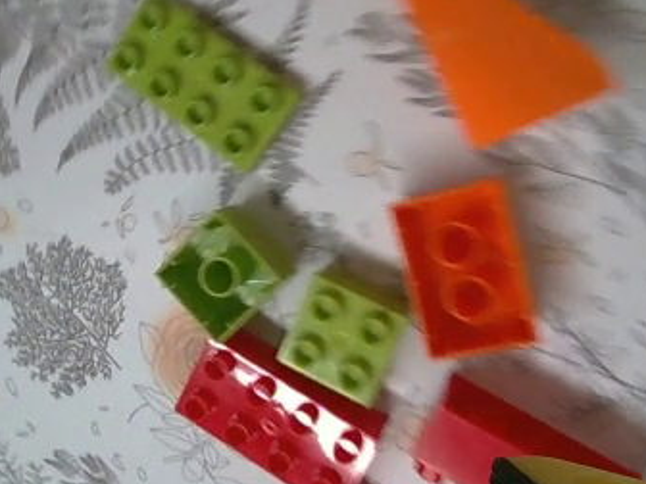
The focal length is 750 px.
Question: If the red lego at x=295, y=427 were slid straight toward the green brick at x=187, y=68, would it move right or left across the image?
Answer: Left.

Question: For someone standing behind the camera and facing the same way, is the green brick at x=187, y=68 to their left or right of the red lego at x=295, y=427?
Answer: Left.

